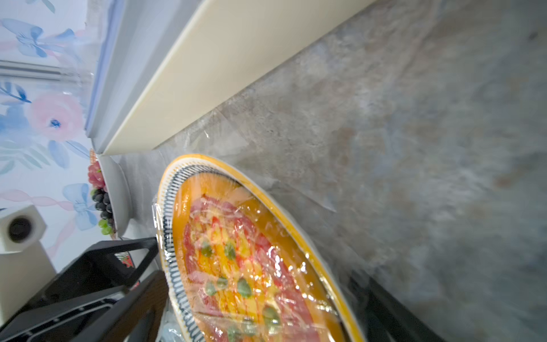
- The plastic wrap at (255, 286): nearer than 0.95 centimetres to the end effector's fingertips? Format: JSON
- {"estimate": false}
